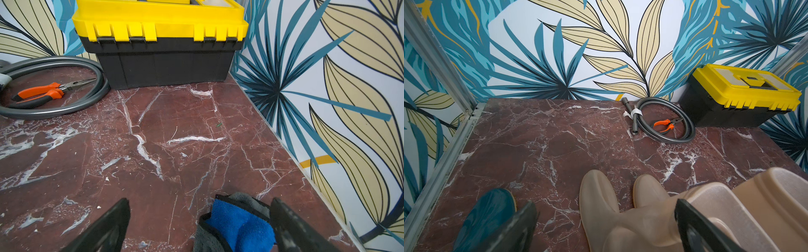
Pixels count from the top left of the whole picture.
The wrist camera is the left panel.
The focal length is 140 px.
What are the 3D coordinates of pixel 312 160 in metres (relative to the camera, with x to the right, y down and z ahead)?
(0.264, 0.078, 0.329)

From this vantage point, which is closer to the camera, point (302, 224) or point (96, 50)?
point (302, 224)

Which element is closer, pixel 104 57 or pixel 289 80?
pixel 104 57

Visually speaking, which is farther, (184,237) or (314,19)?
(314,19)

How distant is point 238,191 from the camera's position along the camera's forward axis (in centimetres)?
25.7

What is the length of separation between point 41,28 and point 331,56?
65.8 cm

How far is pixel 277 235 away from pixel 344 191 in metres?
0.315

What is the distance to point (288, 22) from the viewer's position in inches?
12.79

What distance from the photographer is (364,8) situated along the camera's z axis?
212mm

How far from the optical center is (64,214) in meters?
0.208

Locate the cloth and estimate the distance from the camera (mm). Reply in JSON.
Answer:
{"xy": [238, 225], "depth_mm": 190}

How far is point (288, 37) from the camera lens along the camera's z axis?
33.1 cm

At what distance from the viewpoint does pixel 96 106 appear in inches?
13.24

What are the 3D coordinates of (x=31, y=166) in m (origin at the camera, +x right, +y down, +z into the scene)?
(-0.284, 0.068, 0.241)

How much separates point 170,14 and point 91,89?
0.267 meters

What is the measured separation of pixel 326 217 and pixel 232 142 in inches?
7.85

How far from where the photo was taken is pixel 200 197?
0.243m

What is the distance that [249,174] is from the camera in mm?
278
